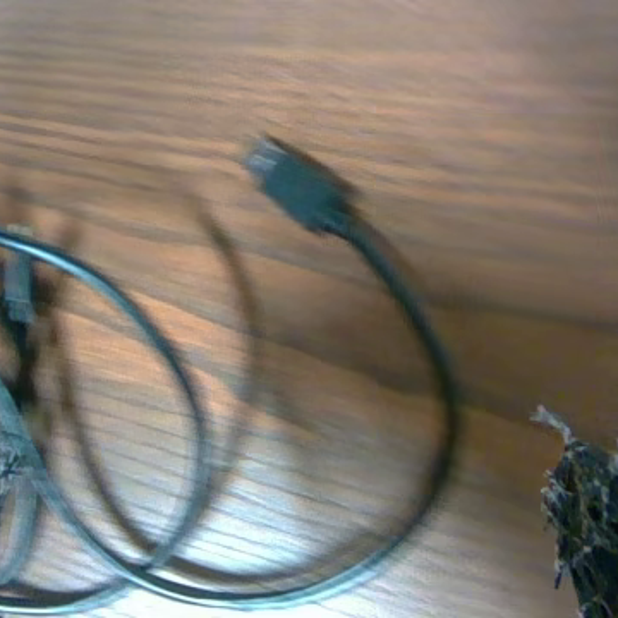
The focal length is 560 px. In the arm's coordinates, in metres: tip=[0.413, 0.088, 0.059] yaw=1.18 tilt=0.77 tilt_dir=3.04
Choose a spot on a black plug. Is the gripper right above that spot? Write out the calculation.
Black plug: pixel (302, 186)
Going straight down, the gripper lands at: (323, 499)
Error right in the picture ~ -0.004 m
Error up in the picture ~ 0.093 m
Picture right, in the arm's axes = (cos(yaw), sin(yaw)) = (cos(1.18), sin(1.18)) = (0.381, 0.925)
Picture up, in the arm's axes = (-sin(yaw), cos(yaw)) = (-0.925, 0.381)
Move = error right * picture right + error up * picture up = -0.004 * (0.381, 0.925) + 0.093 * (-0.925, 0.381) = (-0.088, 0.032) m
Target = tip + move = (0.413, 0.088) + (-0.088, 0.032) = (0.325, 0.120) m
Length of the move = sqrt((-0.088)**2 + 0.032**2) = 0.094 m
Lined up (within 0.02 m)? 0.094 >= 0.02, so no
